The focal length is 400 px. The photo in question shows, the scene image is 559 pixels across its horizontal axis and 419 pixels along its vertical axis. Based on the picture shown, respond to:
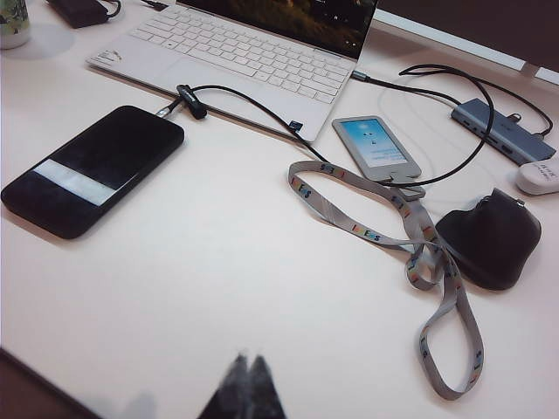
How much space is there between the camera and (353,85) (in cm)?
54.4

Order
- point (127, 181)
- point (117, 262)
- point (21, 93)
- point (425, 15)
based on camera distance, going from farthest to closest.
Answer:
point (425, 15)
point (21, 93)
point (127, 181)
point (117, 262)

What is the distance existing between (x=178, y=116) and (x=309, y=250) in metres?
0.222

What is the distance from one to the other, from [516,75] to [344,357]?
0.574 meters

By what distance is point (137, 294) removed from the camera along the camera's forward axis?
11.83 inches

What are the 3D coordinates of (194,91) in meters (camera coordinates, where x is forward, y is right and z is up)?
(0.468, -0.106, 0.138)

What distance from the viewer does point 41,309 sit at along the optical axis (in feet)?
0.929

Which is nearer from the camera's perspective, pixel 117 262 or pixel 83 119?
pixel 117 262

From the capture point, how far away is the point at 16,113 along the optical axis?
41.0 cm

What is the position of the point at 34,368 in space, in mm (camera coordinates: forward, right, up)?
(257, -162, -104)

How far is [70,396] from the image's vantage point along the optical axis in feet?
0.819

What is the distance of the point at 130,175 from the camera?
1.192 ft

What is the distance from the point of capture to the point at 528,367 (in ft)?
1.008

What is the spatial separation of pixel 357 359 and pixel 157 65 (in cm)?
41.1

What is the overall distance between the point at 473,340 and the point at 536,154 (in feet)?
0.909

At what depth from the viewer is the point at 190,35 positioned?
21.88 inches

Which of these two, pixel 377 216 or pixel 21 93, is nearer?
pixel 377 216

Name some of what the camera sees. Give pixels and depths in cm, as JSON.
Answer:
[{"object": "charger plug", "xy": [167, 108], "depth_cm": 43.7}, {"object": "pale phone", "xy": [376, 147], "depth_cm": 45.5}, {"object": "black mouse", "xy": [489, 239], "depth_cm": 34.7}, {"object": "grey lanyard", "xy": [420, 254], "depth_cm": 35.1}, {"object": "hub", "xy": [503, 128], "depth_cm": 49.9}]
